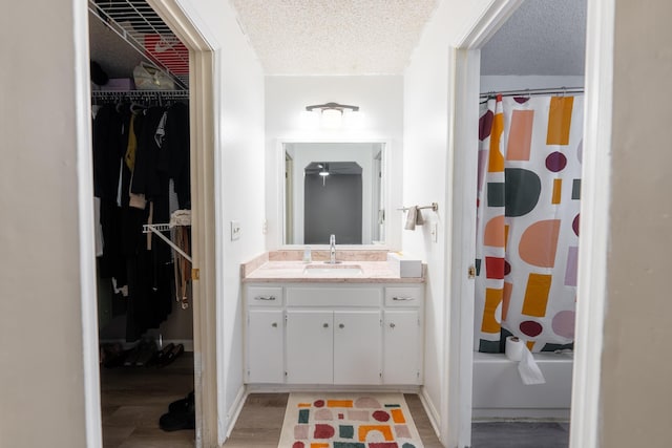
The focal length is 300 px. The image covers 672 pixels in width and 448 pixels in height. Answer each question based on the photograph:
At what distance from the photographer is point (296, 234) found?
264 centimetres

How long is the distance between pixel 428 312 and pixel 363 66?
191cm

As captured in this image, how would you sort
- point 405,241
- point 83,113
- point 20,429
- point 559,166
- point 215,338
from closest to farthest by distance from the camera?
1. point 20,429
2. point 83,113
3. point 215,338
4. point 559,166
5. point 405,241

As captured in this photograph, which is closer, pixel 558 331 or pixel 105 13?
pixel 105 13

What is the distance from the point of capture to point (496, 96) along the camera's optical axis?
77.1 inches

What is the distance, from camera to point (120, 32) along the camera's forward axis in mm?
1812

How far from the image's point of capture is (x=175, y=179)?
2.08 metres

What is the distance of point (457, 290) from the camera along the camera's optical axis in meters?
1.51

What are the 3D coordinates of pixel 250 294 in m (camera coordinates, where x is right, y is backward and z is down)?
(-0.56, -1.99, 0.46)

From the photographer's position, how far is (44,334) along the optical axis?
23.7 inches

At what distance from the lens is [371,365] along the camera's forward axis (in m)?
2.00

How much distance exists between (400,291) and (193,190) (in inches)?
54.2

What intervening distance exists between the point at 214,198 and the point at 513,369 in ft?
6.46

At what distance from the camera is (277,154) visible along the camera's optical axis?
2580mm

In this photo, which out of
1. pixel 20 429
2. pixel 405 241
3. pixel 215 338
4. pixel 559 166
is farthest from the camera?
pixel 405 241

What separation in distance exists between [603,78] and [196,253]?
5.23 feet

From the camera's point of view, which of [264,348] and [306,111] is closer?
[264,348]

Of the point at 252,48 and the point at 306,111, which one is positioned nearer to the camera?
the point at 252,48

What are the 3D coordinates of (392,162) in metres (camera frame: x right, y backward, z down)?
(0.48, -2.57, -0.53)

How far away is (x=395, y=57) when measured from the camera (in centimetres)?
227

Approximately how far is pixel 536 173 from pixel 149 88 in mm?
2716

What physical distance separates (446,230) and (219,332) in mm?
1284

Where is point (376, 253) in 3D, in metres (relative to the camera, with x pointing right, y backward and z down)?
(0.35, -2.61, 0.25)
